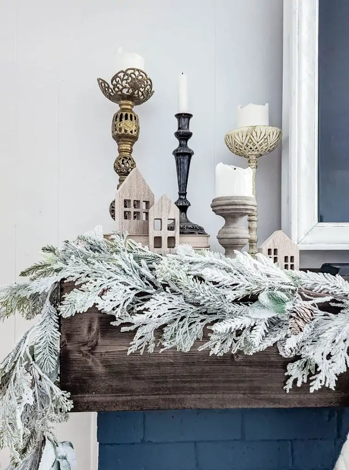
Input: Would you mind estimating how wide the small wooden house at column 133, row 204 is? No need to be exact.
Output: 3in or so.
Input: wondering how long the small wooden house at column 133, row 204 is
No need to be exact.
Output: Around 5in, longest side.
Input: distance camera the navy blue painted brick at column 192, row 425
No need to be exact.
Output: Roughly 43in from the viewpoint.
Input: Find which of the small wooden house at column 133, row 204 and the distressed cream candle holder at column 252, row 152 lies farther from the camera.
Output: The distressed cream candle holder, by depth.
